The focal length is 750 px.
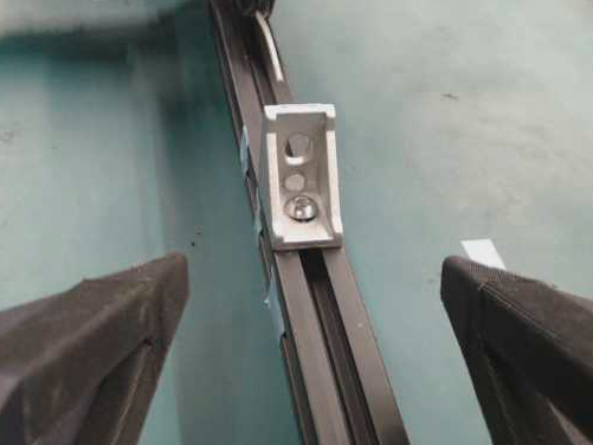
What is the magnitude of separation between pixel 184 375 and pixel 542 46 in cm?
25.4

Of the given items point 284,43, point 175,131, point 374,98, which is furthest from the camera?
point 284,43

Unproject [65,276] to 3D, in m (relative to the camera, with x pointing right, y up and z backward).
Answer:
(-0.072, -0.017, -0.233)

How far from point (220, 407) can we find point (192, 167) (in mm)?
105

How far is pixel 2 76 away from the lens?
1.030 feet

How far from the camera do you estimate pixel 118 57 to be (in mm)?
331

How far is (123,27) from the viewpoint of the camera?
1.150 feet

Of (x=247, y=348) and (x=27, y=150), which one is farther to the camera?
(x=27, y=150)

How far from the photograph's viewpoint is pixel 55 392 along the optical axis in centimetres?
8.9

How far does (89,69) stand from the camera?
323 mm

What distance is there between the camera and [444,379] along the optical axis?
0.704 feet

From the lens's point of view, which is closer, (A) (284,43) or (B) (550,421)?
(B) (550,421)

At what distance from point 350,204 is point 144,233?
0.240ft

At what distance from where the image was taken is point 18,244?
0.795 feet

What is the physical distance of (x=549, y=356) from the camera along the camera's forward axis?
0.331 ft

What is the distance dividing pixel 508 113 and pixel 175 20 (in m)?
0.160

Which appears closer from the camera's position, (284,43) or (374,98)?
(374,98)

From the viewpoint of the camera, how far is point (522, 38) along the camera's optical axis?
1.221ft

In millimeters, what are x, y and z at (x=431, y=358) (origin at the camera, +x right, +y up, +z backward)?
(40, -40, -220)

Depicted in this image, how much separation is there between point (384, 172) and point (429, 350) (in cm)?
8.5

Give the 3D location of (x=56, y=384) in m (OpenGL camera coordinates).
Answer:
(-0.028, -0.019, -0.089)

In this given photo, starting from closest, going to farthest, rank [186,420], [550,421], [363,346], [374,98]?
[550,421] → [363,346] → [186,420] → [374,98]

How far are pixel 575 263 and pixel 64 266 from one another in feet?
0.553
